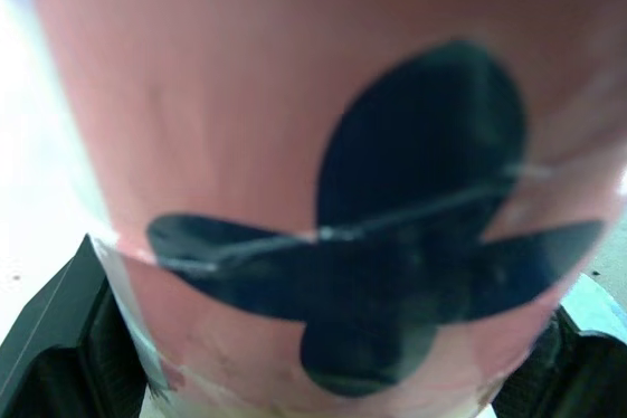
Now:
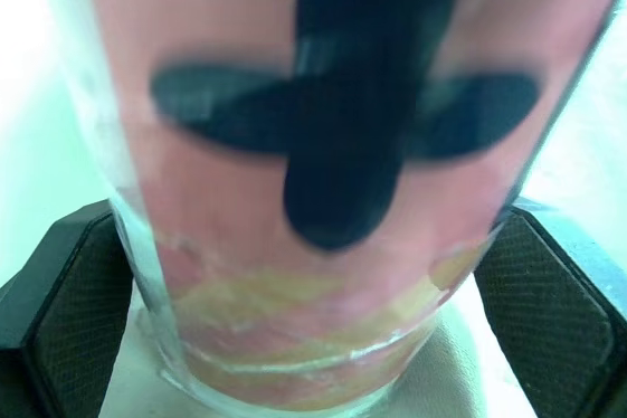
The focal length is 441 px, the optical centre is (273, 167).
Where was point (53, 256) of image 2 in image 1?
on the gripper
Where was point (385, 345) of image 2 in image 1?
out of view
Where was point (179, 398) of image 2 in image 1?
out of view
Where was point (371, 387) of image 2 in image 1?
out of view
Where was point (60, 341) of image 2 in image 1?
on the gripper
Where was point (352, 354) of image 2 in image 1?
out of view
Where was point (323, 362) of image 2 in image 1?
out of view
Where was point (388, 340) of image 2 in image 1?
out of view
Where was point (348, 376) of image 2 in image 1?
out of view
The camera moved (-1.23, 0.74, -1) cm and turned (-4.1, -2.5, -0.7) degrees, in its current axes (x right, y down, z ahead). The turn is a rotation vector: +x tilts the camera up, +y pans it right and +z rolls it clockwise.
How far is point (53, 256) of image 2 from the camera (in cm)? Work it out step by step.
Match in image 1: it moves with the camera, so can't triangulate
Depth ~ 6.6 cm
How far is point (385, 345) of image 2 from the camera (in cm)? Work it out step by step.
Match in image 1: out of view, so can't triangulate
Depth ~ 6.9 cm
